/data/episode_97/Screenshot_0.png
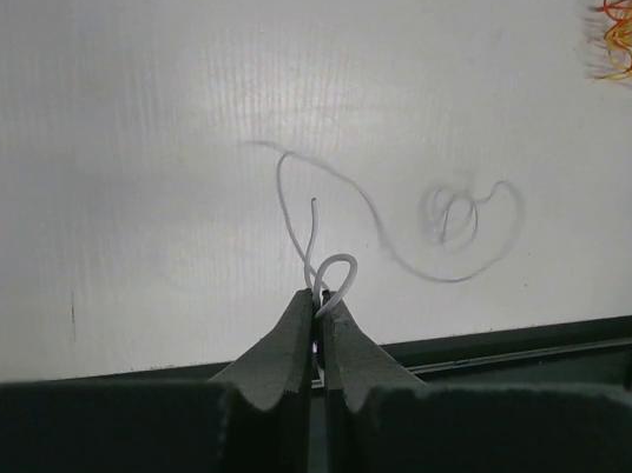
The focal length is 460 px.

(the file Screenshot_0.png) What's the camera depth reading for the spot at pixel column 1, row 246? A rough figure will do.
252 millimetres
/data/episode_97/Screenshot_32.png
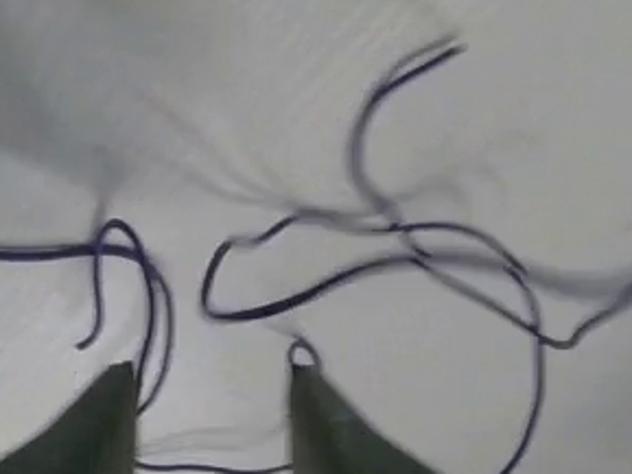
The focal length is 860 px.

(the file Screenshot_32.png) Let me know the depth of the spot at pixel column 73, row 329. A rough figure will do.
187 millimetres
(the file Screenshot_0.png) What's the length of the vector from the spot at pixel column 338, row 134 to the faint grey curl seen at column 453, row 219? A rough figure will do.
111 millimetres
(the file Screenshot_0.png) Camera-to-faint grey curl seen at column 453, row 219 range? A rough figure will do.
338 millimetres
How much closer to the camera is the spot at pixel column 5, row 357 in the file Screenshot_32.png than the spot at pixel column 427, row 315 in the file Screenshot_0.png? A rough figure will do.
174 millimetres
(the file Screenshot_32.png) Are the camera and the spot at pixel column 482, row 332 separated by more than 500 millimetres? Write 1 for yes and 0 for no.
0
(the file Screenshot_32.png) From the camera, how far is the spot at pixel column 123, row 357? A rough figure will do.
202 millimetres
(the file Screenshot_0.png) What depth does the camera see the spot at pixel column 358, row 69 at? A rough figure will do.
281 millimetres
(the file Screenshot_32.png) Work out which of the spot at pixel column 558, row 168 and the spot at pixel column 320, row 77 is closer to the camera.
The spot at pixel column 320, row 77
